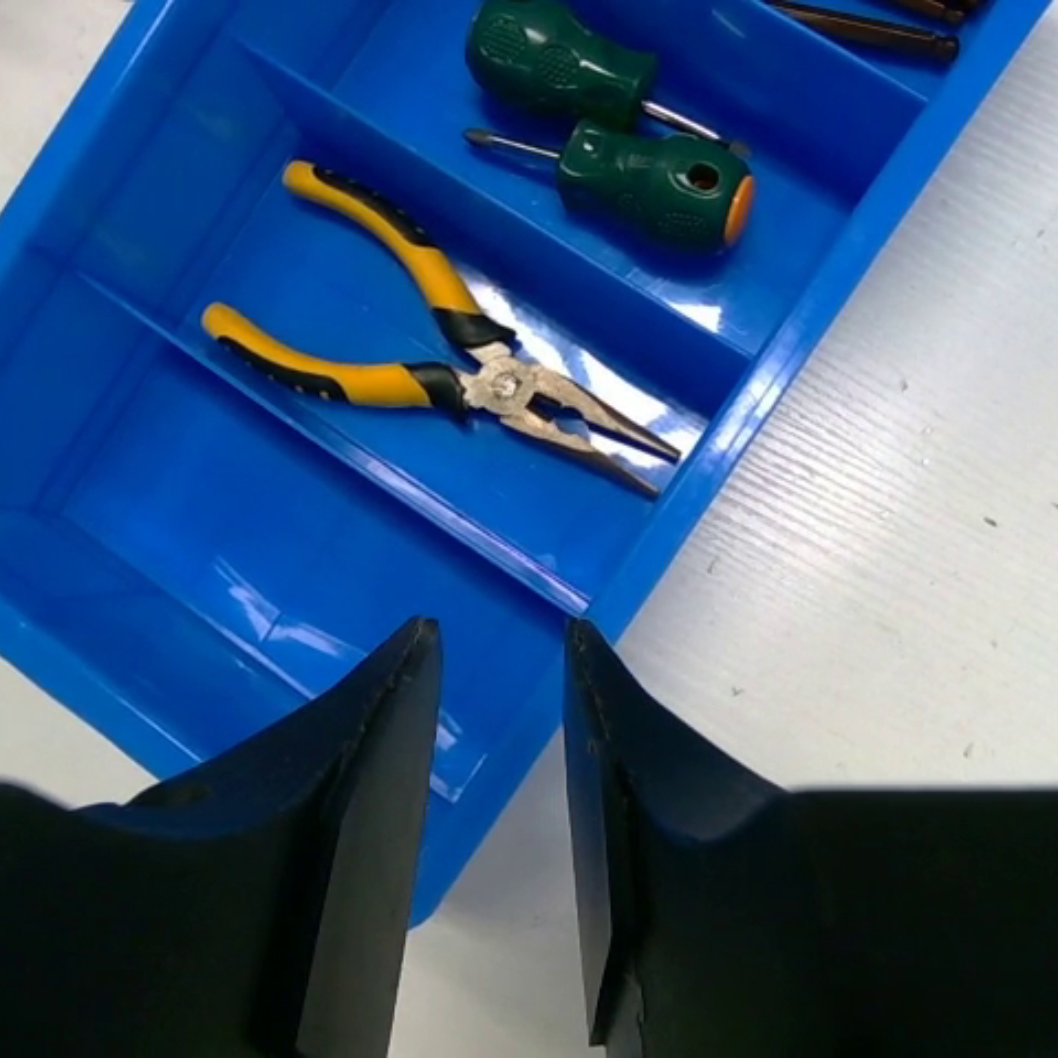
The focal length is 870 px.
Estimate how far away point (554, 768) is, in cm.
28.7
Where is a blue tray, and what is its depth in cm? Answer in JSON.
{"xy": [179, 538], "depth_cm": 30.3}
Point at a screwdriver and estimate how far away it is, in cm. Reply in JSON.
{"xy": [679, 188], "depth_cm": 25.3}
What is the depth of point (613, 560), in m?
0.28
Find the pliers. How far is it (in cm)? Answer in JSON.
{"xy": [508, 386], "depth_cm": 27.8}
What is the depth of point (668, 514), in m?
0.20
